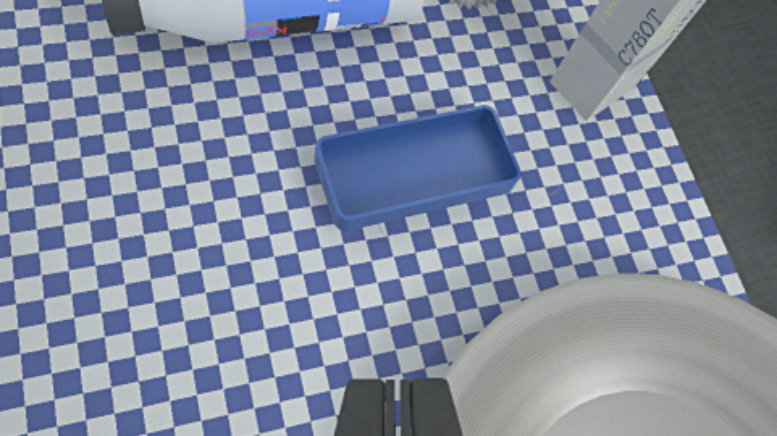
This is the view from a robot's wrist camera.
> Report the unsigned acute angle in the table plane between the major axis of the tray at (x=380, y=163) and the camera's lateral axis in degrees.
18°
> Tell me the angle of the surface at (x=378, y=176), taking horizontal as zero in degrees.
0°
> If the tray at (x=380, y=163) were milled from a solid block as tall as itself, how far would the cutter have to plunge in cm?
0.9 cm
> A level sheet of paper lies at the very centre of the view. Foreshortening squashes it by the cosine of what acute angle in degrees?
26°
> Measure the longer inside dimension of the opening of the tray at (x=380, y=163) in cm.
7.6 cm
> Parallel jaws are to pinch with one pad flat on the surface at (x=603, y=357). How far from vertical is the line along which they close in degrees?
22°
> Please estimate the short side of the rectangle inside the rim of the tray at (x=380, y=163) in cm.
3.4 cm
